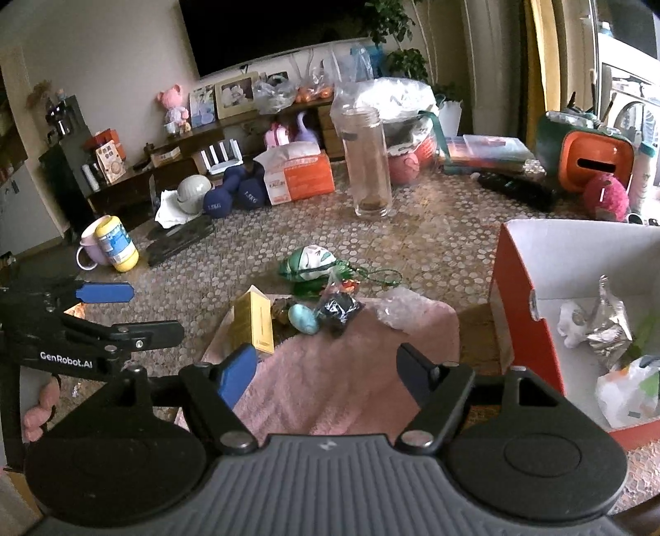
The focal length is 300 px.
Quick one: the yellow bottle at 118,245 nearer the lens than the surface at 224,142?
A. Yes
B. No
A. Yes

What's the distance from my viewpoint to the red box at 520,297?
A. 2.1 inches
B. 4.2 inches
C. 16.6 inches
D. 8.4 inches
D. 8.4 inches

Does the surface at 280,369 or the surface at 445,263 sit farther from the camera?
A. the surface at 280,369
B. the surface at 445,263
B. the surface at 445,263

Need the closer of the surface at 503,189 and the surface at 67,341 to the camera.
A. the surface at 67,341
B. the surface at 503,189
A. the surface at 67,341

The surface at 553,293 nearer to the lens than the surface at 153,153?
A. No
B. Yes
B. Yes

